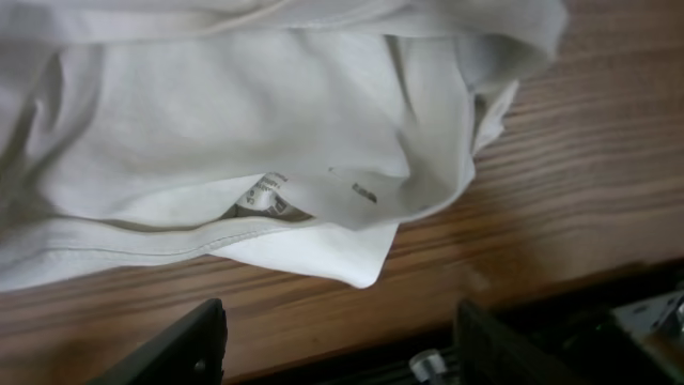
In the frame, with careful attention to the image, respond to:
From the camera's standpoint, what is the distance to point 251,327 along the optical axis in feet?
0.85

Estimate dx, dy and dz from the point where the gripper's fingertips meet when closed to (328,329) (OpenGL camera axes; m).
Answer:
(-0.011, -0.077, -0.185)

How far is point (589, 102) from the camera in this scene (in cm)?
21.3

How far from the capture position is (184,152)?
4.21 inches

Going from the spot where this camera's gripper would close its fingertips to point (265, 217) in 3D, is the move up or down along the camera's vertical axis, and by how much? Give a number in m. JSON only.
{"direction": "up", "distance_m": 0.024}

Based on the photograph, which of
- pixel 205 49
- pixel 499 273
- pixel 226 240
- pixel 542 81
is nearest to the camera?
pixel 205 49

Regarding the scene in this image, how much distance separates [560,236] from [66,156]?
1.047 feet

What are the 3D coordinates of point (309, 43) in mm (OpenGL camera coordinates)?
(-11, 48, -110)

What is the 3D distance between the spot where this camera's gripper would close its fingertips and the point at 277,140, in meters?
0.06

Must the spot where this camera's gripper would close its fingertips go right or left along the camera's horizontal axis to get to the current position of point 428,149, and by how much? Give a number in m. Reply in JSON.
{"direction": "right", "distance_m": 0.033}

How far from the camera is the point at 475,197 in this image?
235 millimetres

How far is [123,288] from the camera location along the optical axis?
0.699 feet

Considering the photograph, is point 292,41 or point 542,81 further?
point 542,81

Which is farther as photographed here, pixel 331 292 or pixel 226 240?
pixel 331 292

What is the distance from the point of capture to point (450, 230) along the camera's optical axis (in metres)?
0.25

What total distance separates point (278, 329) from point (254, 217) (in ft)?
0.55

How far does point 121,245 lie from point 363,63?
0.342ft

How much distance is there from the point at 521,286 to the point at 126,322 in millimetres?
313

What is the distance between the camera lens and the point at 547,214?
262 mm

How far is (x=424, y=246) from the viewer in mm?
251

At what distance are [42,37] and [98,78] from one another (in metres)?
0.02

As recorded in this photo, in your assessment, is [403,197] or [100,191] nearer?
[100,191]

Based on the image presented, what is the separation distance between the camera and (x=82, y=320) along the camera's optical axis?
0.720ft

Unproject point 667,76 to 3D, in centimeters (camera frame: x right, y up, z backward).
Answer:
(20.3, 7.3, -21.5)

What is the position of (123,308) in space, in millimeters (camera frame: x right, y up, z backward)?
(-141, -74, -221)

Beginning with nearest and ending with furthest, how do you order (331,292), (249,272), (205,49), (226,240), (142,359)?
(142,359) < (205,49) < (226,240) < (249,272) < (331,292)

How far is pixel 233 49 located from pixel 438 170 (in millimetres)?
82
